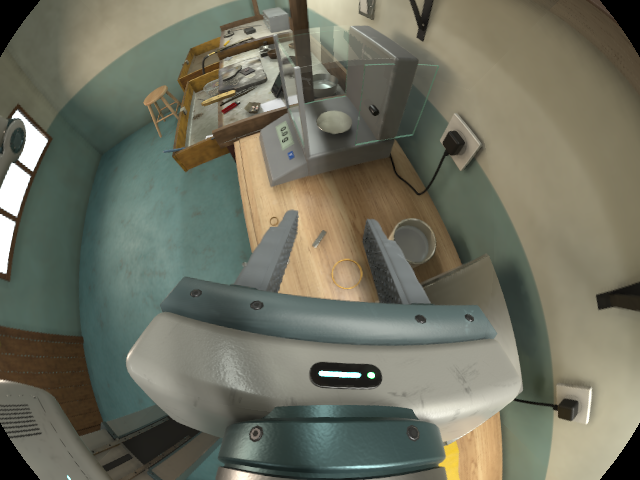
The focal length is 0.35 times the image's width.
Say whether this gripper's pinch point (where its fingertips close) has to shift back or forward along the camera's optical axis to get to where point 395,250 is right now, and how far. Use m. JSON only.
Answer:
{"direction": "back", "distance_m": 0.062}

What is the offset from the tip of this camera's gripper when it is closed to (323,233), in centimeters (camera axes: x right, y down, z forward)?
(-0.3, -0.2, 28.9)

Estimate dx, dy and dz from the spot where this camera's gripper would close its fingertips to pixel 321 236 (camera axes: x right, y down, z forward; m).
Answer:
(-0.007, 0.005, 0.287)

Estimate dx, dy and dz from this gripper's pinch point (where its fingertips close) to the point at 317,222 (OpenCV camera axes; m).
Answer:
(-0.016, -0.028, 0.305)

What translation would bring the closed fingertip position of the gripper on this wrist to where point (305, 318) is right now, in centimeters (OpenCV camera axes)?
(-1.5, 3.8, -13.9)

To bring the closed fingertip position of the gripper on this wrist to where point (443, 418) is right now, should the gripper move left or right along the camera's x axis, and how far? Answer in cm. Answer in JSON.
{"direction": "right", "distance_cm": 2.2}

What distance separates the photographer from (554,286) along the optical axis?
0.20 metres

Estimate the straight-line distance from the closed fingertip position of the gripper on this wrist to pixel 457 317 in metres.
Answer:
0.15

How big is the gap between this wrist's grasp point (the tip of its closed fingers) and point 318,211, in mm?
319

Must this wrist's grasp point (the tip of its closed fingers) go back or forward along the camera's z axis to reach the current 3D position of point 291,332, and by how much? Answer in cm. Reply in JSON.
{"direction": "back", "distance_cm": 14.5}

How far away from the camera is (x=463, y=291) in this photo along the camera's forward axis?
0.27 m

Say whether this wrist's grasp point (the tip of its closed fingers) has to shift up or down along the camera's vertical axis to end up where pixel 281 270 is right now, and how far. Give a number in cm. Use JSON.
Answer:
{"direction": "down", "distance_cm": 3.2}

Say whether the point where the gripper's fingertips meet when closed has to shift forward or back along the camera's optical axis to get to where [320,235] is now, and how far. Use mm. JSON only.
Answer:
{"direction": "forward", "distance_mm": 288}

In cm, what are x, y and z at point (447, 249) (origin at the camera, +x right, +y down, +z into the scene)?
(31.0, 2.3, 47.9)

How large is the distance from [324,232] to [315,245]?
0.04 metres

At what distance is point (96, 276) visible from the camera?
1.31 metres

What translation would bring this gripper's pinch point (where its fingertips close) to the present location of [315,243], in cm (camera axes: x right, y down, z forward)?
(-2.1, 2.1, 28.2)

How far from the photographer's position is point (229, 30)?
1.10 meters
